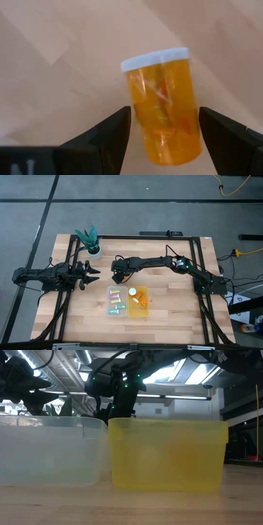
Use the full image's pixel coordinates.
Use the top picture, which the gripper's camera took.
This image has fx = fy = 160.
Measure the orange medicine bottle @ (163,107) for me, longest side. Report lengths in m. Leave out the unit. 0.067
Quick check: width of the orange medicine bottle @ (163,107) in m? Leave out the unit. 0.038
